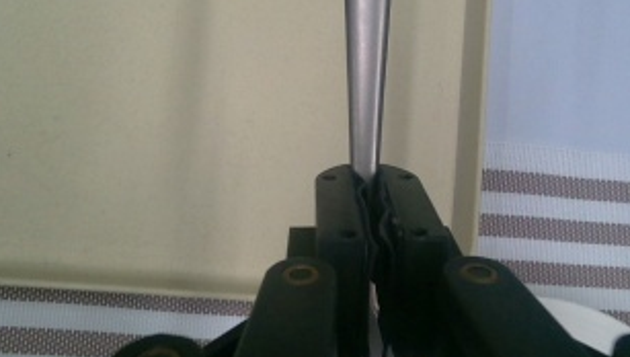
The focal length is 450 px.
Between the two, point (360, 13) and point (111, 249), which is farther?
point (111, 249)

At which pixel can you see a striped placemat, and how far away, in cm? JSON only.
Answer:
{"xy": [610, 226], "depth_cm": 23.1}

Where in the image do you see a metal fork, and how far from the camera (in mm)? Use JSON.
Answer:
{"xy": [364, 42], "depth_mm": 83}

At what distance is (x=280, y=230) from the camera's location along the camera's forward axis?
209 millimetres

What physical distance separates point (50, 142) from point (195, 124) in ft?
0.209

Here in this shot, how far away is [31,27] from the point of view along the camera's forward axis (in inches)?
7.92

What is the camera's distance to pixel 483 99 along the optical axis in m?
0.211

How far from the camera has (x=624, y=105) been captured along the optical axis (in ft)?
0.776

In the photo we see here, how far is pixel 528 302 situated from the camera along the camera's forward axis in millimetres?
64

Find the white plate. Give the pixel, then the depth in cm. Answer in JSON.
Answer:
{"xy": [587, 323], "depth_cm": 19.1}

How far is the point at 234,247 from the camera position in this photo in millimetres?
206

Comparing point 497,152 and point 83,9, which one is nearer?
point 83,9

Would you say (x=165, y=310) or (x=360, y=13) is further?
(x=165, y=310)

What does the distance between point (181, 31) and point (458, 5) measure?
0.455 feet

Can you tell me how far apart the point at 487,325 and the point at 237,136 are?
16.6 cm

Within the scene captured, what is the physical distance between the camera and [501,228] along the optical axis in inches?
8.83

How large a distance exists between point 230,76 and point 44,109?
84 mm

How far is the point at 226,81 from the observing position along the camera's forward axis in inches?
8.27

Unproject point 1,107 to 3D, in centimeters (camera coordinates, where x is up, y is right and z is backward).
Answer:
(3.1, -13.8, -19.8)

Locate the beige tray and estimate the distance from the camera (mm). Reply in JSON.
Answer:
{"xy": [146, 103], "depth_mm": 205}

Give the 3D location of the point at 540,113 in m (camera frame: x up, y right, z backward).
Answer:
(0.034, 0.119, -0.231)
